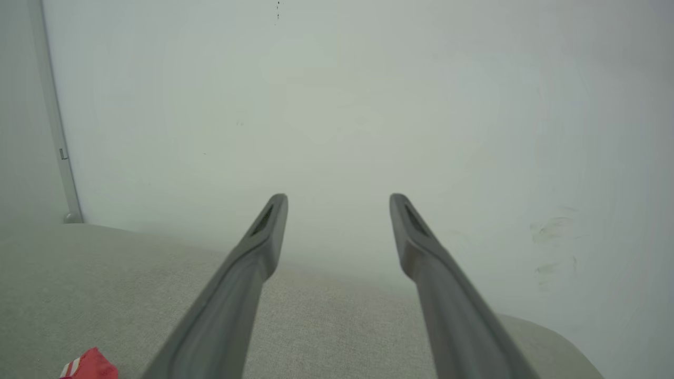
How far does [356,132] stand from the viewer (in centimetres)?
58.6

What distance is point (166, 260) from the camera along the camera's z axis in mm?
478

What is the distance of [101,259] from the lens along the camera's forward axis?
0.458m

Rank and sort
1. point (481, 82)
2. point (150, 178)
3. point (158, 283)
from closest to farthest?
point (158, 283) < point (481, 82) < point (150, 178)

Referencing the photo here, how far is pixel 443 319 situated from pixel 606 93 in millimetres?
654

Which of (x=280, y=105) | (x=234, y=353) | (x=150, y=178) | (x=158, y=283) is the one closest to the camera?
(x=234, y=353)

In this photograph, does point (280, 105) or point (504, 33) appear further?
point (280, 105)

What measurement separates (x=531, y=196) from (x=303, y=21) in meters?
0.614

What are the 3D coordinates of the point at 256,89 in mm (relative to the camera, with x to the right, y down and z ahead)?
(-191, -235, 621)

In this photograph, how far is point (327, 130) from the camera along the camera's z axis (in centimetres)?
60.1

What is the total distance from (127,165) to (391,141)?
0.790 metres

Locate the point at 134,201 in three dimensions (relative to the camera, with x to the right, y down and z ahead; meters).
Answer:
(-0.637, 0.050, 0.803)

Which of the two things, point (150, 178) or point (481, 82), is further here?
point (150, 178)

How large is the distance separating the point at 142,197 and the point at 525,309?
109.4 centimetres

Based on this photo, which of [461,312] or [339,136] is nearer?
[461,312]

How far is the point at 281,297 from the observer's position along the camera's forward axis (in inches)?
16.24

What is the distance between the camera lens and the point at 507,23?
47.1 cm

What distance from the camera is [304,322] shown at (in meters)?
0.363

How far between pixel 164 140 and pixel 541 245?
980mm

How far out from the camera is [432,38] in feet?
1.667

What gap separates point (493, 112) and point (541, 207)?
0.223 m

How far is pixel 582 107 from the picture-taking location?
469mm

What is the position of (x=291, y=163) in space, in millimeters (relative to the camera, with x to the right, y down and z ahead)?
(-108, -57, 640)
